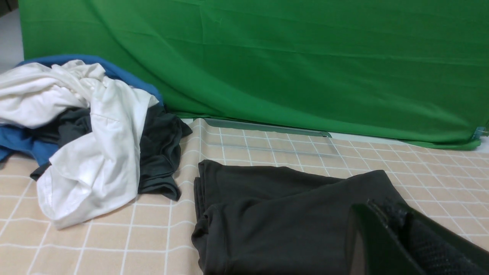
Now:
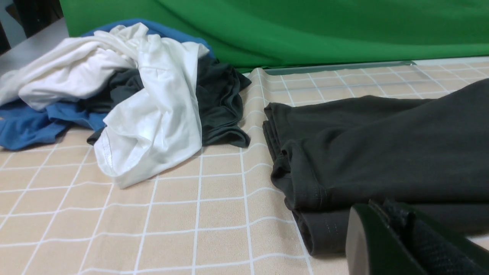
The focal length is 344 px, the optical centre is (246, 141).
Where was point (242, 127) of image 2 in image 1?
[176, 179]
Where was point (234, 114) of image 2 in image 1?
[171, 165]
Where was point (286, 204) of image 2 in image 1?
[199, 264]
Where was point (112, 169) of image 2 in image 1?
[52, 209]
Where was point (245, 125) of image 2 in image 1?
[178, 177]
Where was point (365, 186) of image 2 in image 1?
[260, 260]
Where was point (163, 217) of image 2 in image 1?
[93, 263]
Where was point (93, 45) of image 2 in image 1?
[50, 82]
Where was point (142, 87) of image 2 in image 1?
[90, 130]
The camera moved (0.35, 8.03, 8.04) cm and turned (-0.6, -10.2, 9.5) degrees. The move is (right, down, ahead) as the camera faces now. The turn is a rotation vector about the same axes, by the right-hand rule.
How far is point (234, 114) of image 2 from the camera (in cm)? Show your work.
Same point in image 1: (171, 165)
Lens distortion: small
Without the rotation = (171, 165) rotated by (0.6, 10.2, -9.5) degrees = (238, 168)
Shift in y = 168 - 114 = 54 px
Pixels from centre = 168 - 141 = 27 px
Depth = (focal length · move down - pixels from centre · move ahead) / shift = (344 · 8.03 - 27 · 8.04) / 54 = (2762.32 - 217.08) / 54 = 2545.24 / 54 = 47.1 cm
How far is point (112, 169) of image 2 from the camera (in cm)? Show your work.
Same point in image 1: (52, 209)
Lens distortion: small
Without the rotation = (52, 209) rotated by (0.6, 10.2, -9.5) degrees = (138, 224)
Shift in y = 224 - 169 = 55 px
Pixels from centre = 224 - 141 = 83 px
Depth = (focal length · move down - pixels from centre · move ahead) / shift = (344 · 8.03 - 83 · 8.04) / 55 = (2762.32 - 667.32) / 55 = 2095 / 55 = 38.1 cm
